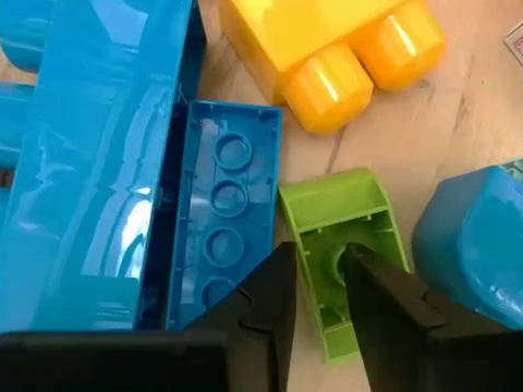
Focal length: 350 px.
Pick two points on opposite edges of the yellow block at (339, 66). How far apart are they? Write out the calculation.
Real size ≈ 6.5 cm
Edge pixels: (246, 66), (434, 66)
Size in the image = 434 - 246 = 188 px
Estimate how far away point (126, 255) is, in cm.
9.4
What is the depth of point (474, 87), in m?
0.14
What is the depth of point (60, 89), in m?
0.10
